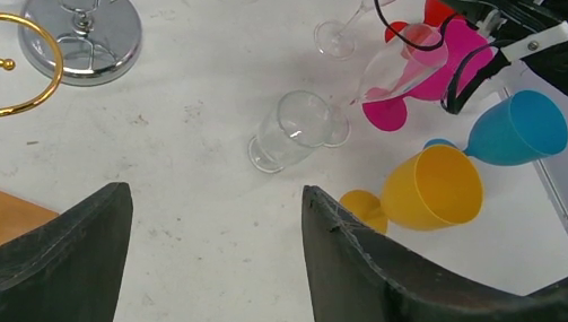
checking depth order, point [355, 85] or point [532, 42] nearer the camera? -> Point [532, 42] is closer.
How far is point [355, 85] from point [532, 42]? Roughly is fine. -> Around 425 mm, point to point.
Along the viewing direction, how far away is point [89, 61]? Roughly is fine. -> Close to 560 mm.
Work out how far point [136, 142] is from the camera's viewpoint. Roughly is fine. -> Maybe 568 mm.
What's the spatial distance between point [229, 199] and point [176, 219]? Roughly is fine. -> approx 70 mm
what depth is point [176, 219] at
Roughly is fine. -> Maybe 559 mm.
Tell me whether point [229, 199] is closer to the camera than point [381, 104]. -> yes
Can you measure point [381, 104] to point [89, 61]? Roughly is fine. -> Roughly 408 mm.
